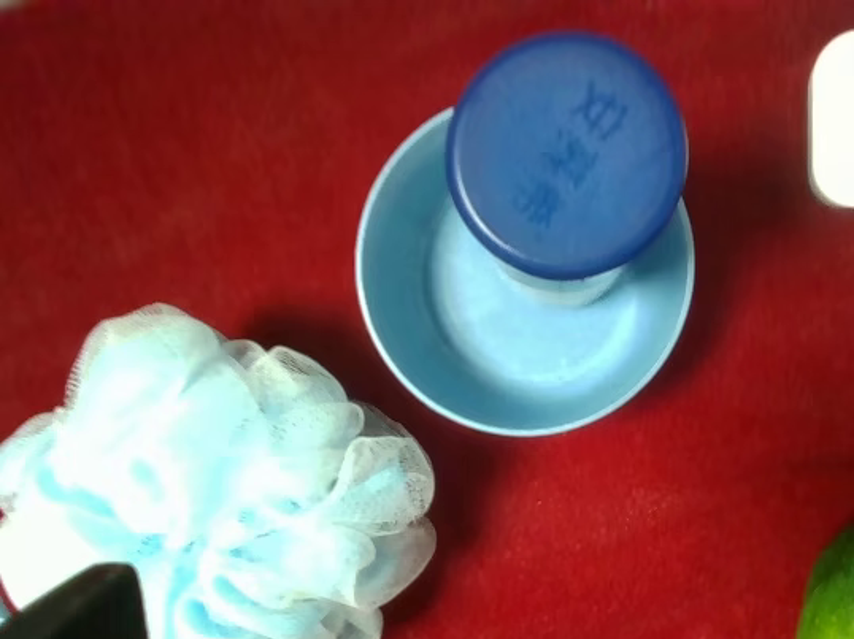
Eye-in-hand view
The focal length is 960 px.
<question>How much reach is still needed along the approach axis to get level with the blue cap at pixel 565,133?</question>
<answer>Ignoring sideways offset, the blue cap at pixel 565,133 is ahead of the fingertips along the tool axis by 0.096 m.</answer>
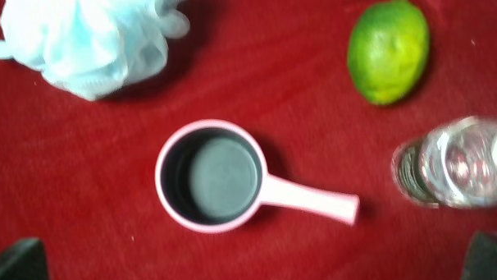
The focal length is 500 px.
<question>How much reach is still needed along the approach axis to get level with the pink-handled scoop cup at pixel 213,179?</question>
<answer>Ignoring sideways offset, the pink-handled scoop cup at pixel 213,179 is ahead of the fingertips along the tool axis by 0.289 m.</answer>
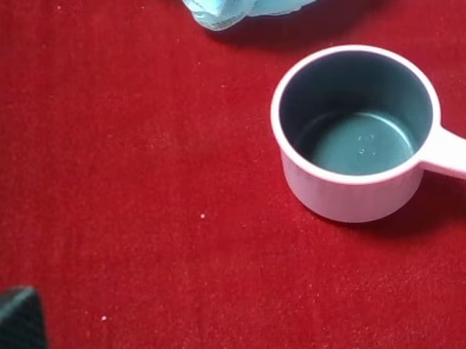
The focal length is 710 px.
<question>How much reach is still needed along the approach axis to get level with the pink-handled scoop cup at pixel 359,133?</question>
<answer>Ignoring sideways offset, the pink-handled scoop cup at pixel 359,133 is ahead of the fingertips along the tool axis by 0.293 m.</answer>
